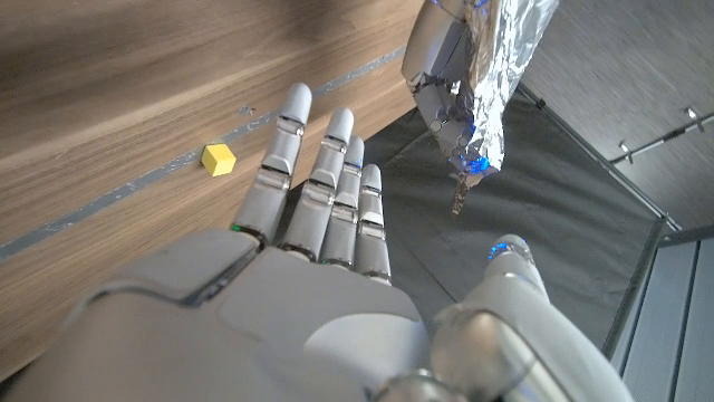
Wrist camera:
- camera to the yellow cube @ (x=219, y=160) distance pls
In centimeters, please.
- 30.3 cm
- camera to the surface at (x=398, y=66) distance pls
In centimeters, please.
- 51.3 cm
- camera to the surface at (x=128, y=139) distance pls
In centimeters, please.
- 23.0 cm
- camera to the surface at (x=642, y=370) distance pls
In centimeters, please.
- 115.4 cm
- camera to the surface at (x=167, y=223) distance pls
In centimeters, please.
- 36.1 cm
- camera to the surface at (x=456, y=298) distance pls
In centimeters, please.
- 61.7 cm
